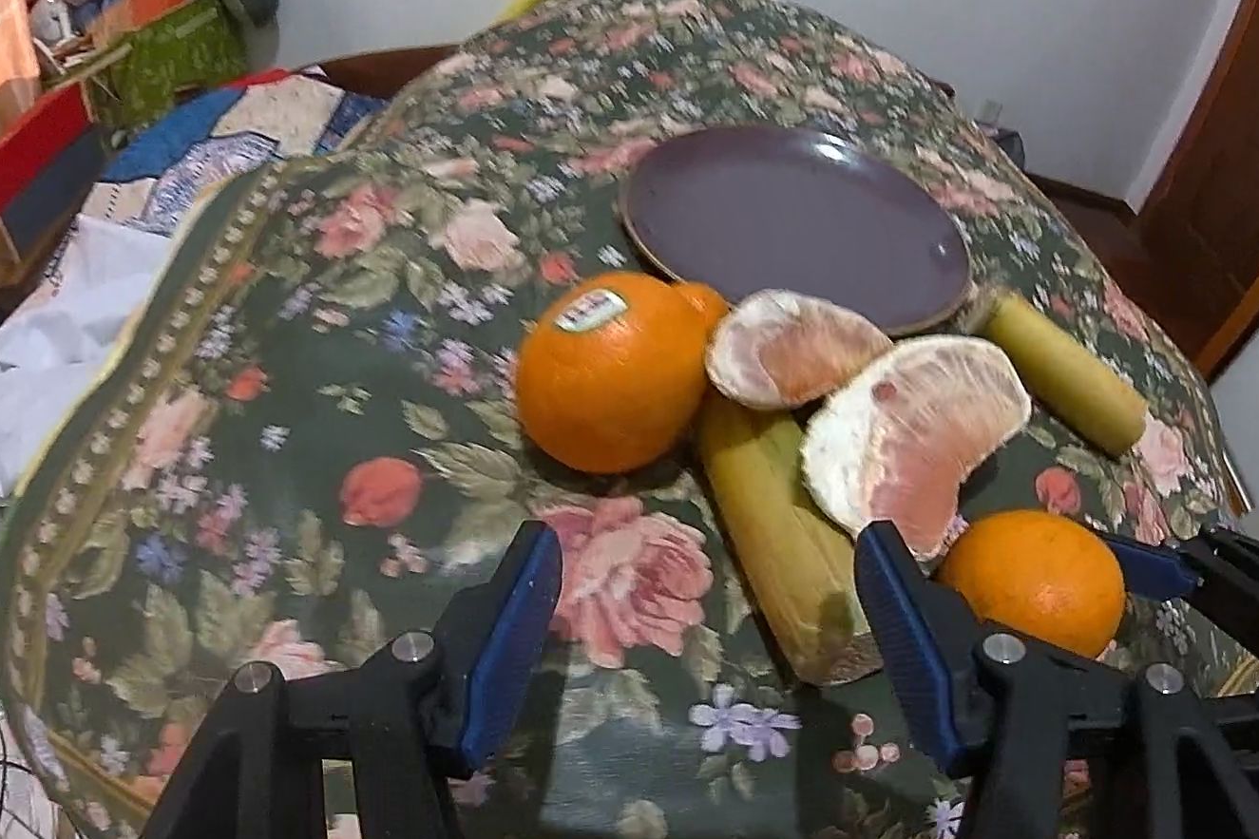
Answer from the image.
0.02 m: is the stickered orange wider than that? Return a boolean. true
